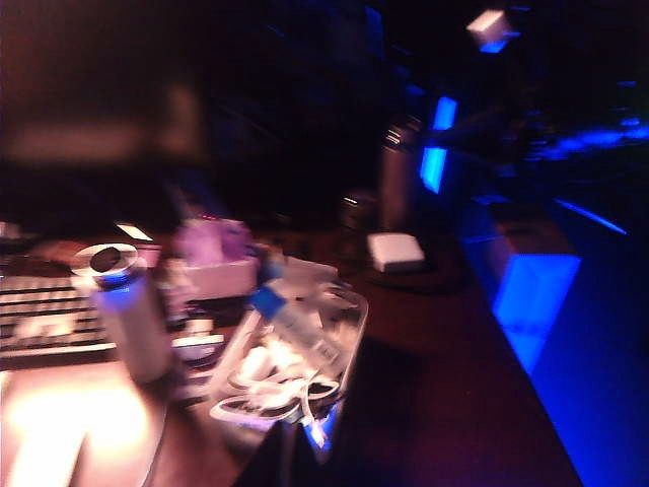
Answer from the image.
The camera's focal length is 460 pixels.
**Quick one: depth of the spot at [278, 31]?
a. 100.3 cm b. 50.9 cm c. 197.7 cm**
a

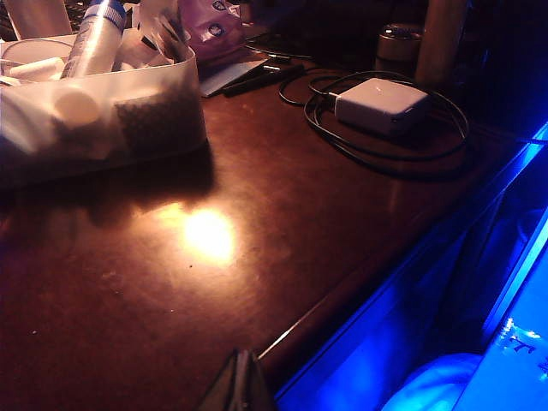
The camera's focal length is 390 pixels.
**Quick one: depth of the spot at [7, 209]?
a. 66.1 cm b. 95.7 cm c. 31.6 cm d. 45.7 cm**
c

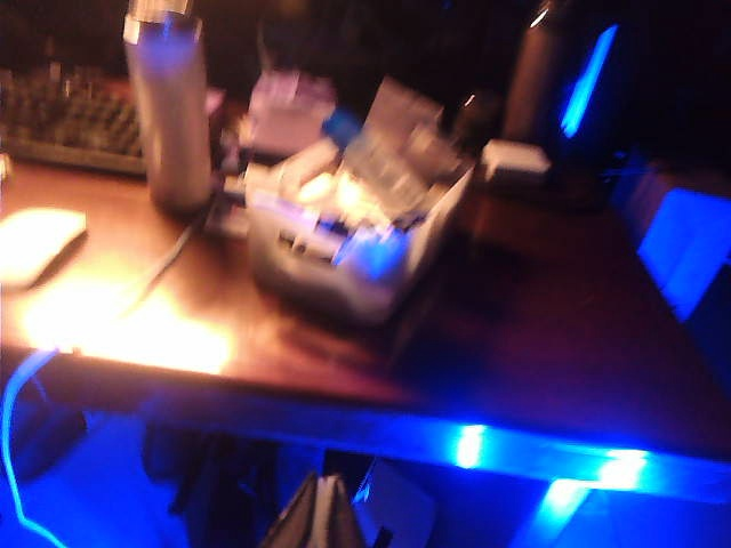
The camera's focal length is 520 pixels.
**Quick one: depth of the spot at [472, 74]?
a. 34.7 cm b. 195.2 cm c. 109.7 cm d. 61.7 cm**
c

